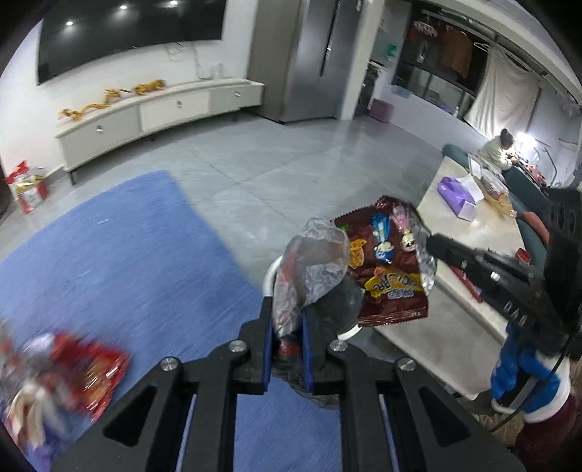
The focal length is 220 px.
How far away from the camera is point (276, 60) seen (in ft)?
4.890

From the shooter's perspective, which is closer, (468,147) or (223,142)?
(223,142)

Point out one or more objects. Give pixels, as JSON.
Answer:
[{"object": "crinkly clear wrapper", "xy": [309, 269]}]

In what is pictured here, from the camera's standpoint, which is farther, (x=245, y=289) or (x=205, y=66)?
(x=205, y=66)

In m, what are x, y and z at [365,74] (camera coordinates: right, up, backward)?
(1.080, 2.376, -2.286)

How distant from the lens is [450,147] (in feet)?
5.250

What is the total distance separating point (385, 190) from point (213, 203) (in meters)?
1.091

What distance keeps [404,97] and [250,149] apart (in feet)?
10.053

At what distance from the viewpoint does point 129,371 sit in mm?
140

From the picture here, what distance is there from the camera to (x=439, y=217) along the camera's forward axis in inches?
19.78

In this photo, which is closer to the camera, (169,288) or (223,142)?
(169,288)

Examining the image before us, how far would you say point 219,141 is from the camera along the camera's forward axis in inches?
58.26

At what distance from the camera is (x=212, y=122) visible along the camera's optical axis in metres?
1.750

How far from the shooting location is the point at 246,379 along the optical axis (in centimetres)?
6.5

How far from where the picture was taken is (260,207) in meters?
1.031

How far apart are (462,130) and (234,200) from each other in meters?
3.661

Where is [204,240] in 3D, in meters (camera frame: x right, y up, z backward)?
(-0.099, 0.006, -0.253)

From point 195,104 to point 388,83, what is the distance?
3.218 m
